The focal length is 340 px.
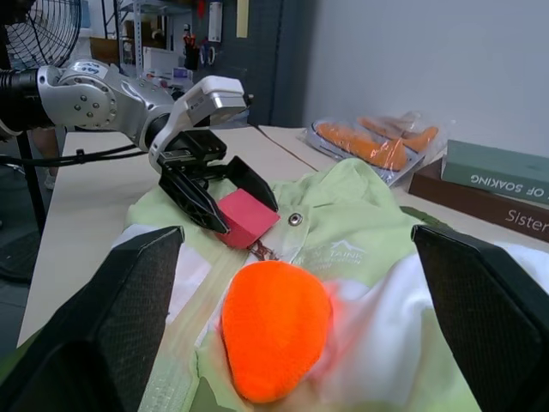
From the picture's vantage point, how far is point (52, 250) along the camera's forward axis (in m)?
0.31

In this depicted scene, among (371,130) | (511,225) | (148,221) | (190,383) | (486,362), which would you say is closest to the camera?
(486,362)

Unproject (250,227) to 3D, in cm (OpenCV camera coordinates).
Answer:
(-1.5, 1.7, 27.2)

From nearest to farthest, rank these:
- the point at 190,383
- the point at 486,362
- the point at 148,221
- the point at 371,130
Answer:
the point at 486,362 → the point at 190,383 → the point at 148,221 → the point at 371,130

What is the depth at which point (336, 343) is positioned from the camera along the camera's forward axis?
7.08 inches

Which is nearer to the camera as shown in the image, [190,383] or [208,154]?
[190,383]

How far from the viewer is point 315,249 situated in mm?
277

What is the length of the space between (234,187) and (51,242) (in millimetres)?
183

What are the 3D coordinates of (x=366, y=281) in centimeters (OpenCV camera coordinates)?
(6.3, 4.9, 22.2)

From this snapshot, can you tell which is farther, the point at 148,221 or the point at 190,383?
the point at 148,221

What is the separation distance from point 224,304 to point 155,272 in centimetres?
13.2

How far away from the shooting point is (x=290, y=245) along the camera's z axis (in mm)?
290

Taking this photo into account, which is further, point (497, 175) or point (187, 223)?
point (497, 175)

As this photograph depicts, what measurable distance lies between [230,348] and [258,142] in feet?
1.85

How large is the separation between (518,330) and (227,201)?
23.9 cm

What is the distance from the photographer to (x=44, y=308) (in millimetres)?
240

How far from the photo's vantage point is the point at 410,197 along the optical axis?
1.686 feet

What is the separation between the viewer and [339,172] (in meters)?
0.39

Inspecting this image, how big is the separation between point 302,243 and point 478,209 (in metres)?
0.32

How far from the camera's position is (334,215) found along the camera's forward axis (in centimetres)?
32.7

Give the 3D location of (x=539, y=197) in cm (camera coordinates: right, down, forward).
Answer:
(34.8, -1.0, 43.1)

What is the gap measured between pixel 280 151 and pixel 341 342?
0.51 metres

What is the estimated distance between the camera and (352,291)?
0.688 ft
